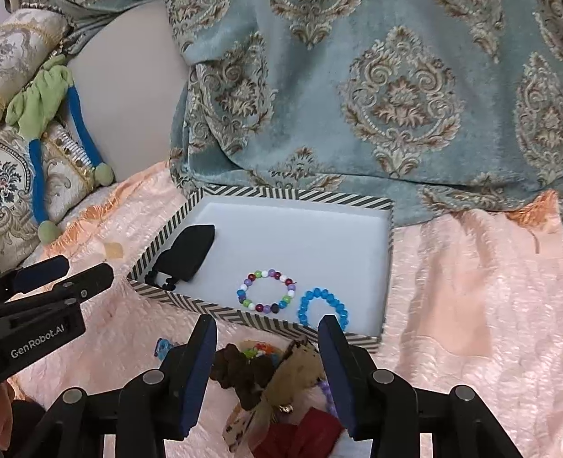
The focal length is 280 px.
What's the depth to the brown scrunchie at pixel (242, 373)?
227 millimeters
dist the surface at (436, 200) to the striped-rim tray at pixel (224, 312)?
359 millimeters
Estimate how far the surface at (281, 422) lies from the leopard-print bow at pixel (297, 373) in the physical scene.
52 millimeters
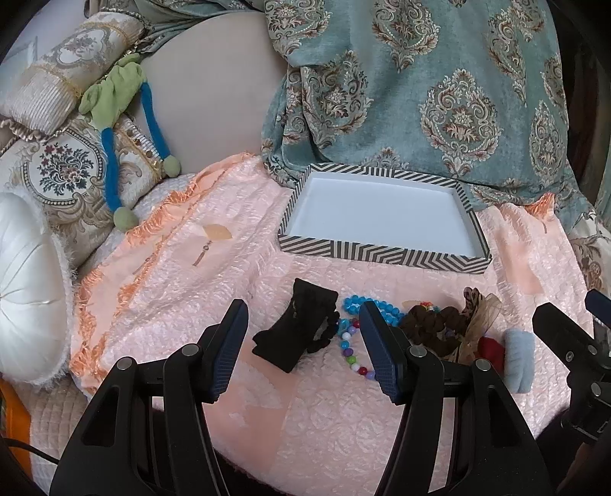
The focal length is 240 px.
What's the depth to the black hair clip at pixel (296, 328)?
233 millimeters
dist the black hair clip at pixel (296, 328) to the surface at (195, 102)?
674 millimeters
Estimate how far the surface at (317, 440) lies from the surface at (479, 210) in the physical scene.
505 millimeters
